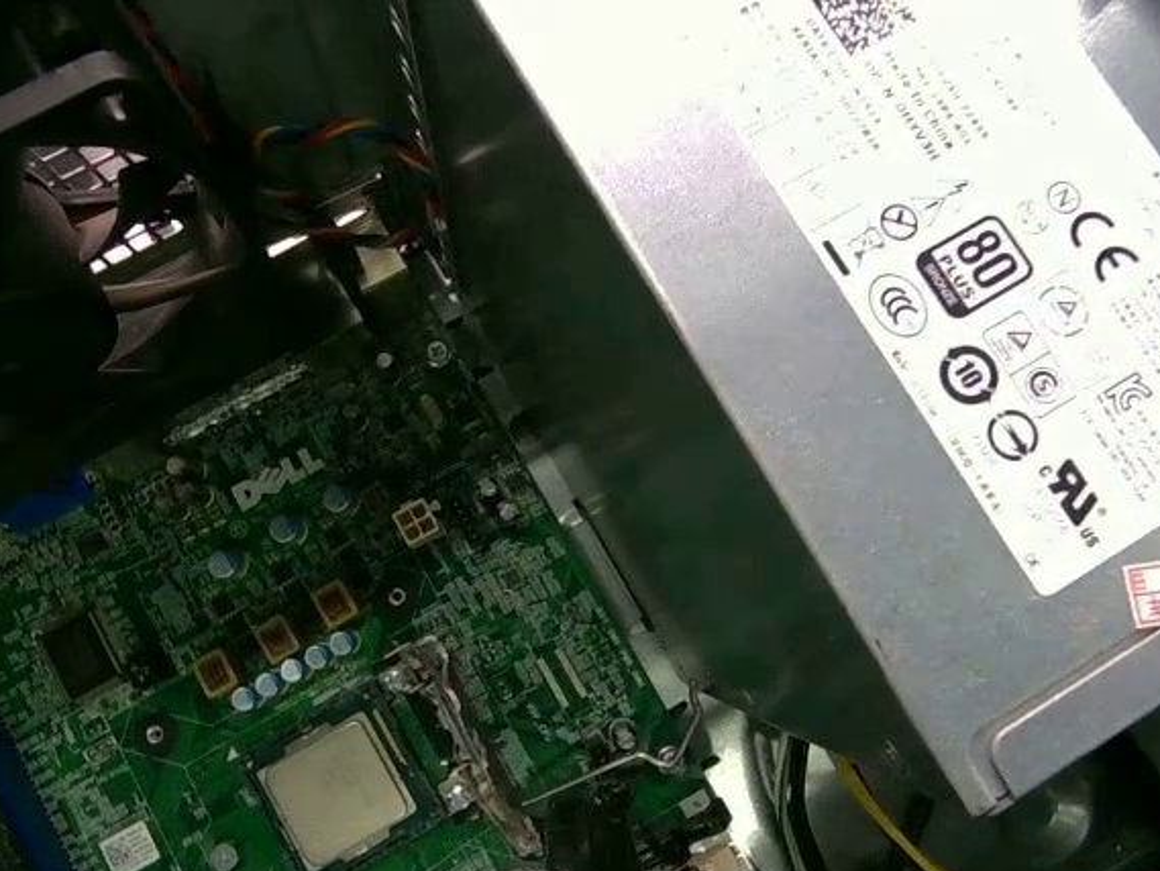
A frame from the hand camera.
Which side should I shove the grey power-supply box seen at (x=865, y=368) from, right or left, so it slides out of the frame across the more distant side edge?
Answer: right
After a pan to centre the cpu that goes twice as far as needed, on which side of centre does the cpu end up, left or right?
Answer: right
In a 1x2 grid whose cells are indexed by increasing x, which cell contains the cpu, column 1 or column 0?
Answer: column 0
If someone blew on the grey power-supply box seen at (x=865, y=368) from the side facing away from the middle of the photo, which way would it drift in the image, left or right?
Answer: left
